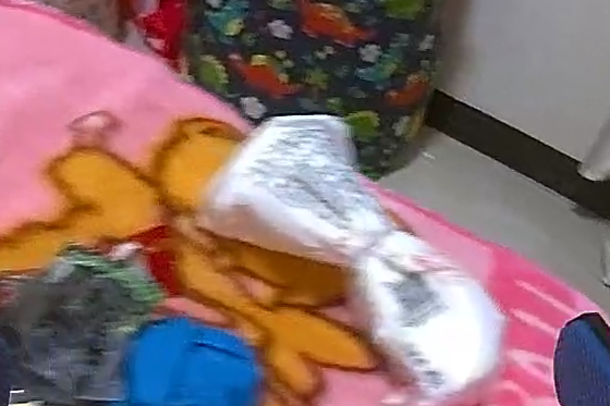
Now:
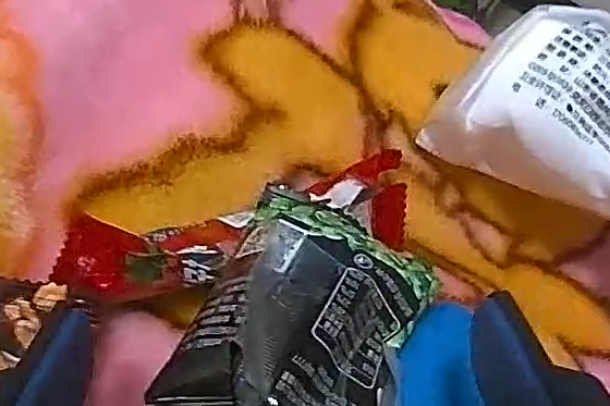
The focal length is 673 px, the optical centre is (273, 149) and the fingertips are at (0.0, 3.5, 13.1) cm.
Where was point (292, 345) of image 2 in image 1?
[47, 316]
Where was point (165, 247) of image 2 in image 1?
out of view
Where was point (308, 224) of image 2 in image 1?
[80, 259]
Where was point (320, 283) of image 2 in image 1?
[71, 286]
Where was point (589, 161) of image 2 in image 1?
[300, 221]
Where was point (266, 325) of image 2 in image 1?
[33, 305]
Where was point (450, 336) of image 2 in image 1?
[177, 333]
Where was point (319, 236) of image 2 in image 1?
[83, 264]
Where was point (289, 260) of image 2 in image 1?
[58, 275]
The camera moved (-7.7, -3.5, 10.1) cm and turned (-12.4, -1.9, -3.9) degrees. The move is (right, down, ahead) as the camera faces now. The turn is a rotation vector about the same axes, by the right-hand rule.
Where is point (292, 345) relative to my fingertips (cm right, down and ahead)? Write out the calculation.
Match in image 1: (47, 316)
Lens distortion: too large to triangulate
Depth by eye ≈ 12.9 cm
Right of the camera = (x − centre x) × depth / focal length = (292 − 273) × 12.9 / 673 = 0.4 cm
Down from the camera = (y − centre y) × depth / focal length = (345 − 149) × 12.9 / 673 = 3.8 cm
From the fingertips = (right, down, depth) − fingertips = (0.4, 3.8, 12.9) − (0.0, 3.5, 13.1) = (0.4, 0.3, -0.2) cm
Between the fingers? yes
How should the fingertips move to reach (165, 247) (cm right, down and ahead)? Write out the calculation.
Match in image 1: out of view, so can't triangulate
Depth by eye ≈ 15.6 cm
Right of the camera = (x − centre x) × depth / focal length = (165 − 273) × 15.6 / 673 = -2.5 cm
Down from the camera = (y − centre y) × depth / focal length = (247 − 149) × 15.6 / 673 = 2.3 cm
From the fingertips = (right, down, depth) − fingertips = (-2.5, 2.3, 15.6) − (0.0, 3.5, 13.1) = (-2.5, -1.2, 2.5) cm
Between the fingers? no
